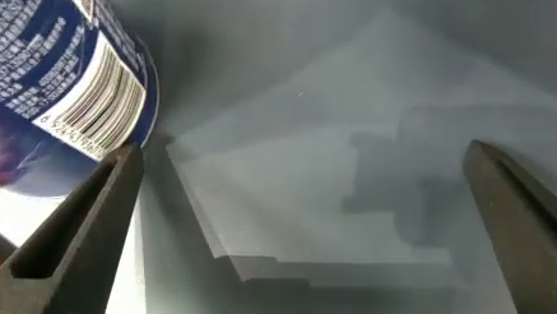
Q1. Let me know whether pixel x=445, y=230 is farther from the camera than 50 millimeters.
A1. Yes

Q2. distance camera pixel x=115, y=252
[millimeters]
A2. 100 millimeters

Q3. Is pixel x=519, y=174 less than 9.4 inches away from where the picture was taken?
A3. Yes

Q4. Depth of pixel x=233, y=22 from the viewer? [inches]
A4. 5.7 inches

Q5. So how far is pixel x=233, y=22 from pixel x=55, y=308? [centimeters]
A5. 10.6 centimeters

